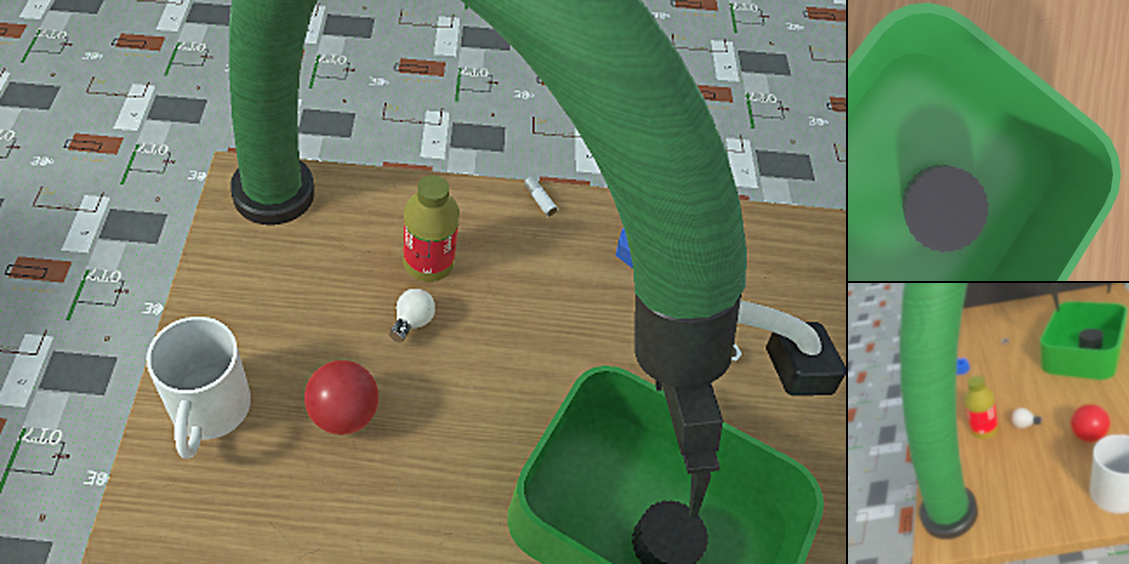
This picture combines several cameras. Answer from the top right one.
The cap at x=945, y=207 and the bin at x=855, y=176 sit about 6.9cm from each other.
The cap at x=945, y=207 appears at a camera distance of 19.9cm.
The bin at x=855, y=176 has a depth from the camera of 20.9cm.
